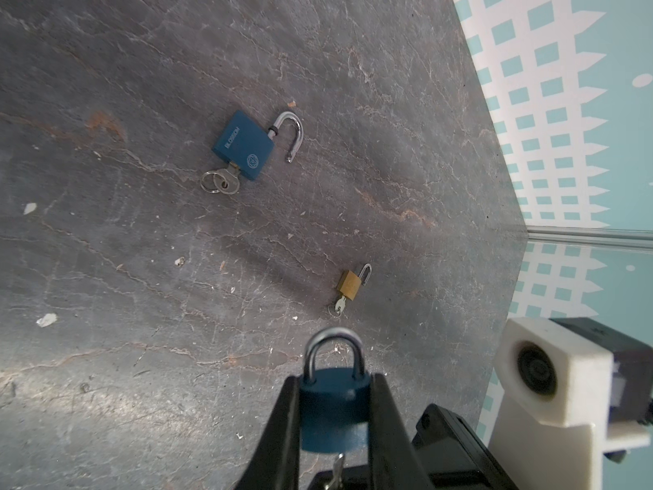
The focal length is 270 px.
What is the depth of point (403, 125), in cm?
35.7
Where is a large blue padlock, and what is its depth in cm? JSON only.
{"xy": [334, 388], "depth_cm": 8.3}
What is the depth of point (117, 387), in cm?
18.1
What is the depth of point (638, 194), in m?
0.571
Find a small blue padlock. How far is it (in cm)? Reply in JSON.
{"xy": [245, 143], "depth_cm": 21.0}
